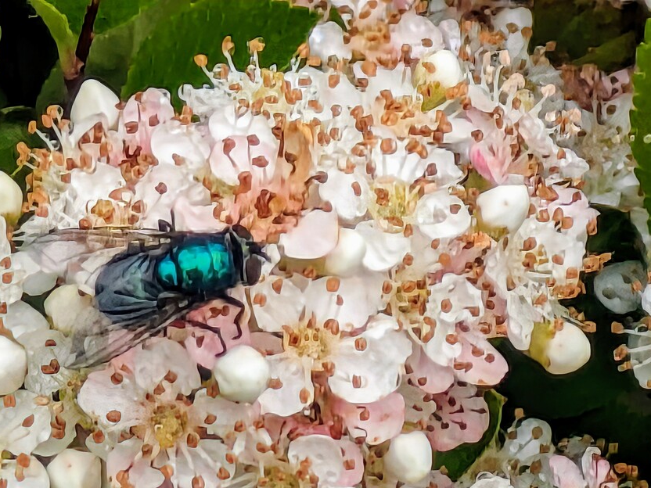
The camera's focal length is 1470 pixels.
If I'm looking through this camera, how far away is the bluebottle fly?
8.0 centimetres
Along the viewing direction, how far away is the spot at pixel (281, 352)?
8.0 centimetres
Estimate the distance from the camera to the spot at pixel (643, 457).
9.8 centimetres
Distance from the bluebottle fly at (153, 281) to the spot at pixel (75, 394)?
0.8 centimetres
